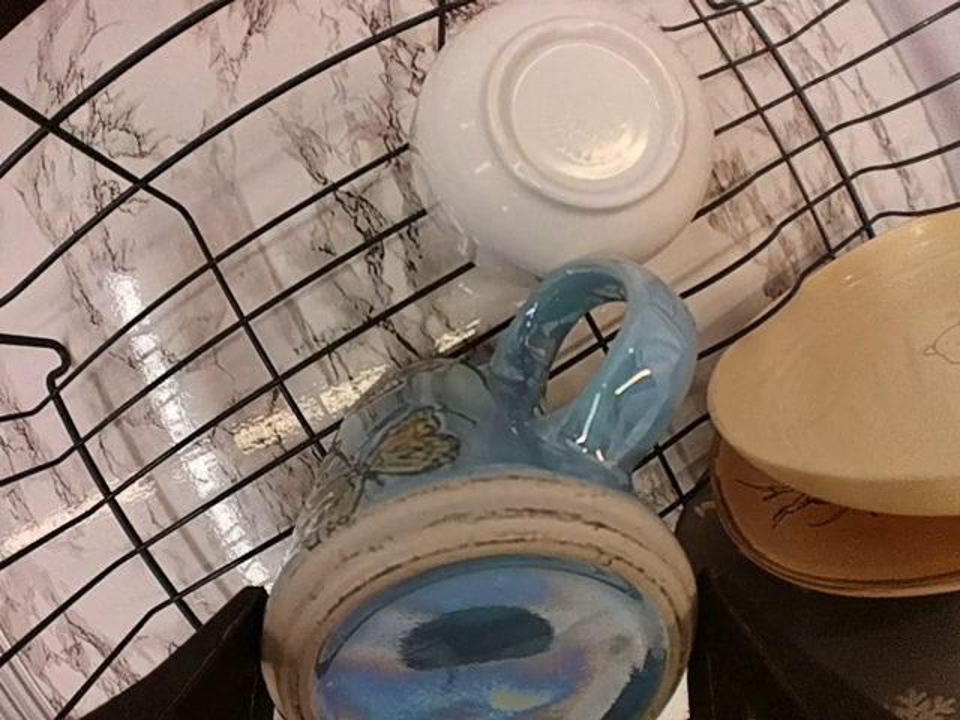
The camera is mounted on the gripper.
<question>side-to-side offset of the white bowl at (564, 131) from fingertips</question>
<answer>2.5 cm right</answer>
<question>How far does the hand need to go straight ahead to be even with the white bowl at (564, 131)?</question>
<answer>8.9 cm</answer>
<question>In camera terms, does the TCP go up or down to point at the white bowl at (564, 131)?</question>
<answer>up</answer>
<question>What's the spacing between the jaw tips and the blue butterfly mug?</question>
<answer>2.9 cm</answer>
